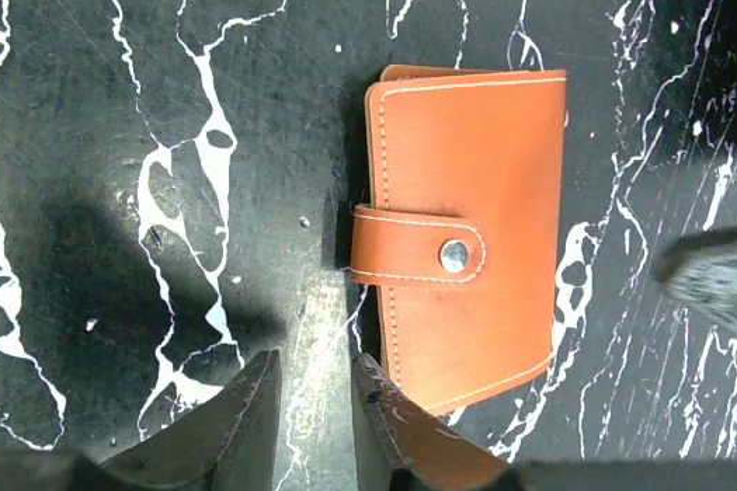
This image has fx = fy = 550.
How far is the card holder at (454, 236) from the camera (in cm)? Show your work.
Physical size ≈ 10.7 cm
Opposite edges: (445, 412), (465, 70)
Size in the image = √((465 - 445)² + (412 - 70)²) = 343 px
Depth = focal length · physical size / size in the image = 550 · 10.7 / 343 = 17.2 cm
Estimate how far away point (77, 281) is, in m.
0.13
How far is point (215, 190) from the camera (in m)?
0.14
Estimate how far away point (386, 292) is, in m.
0.16
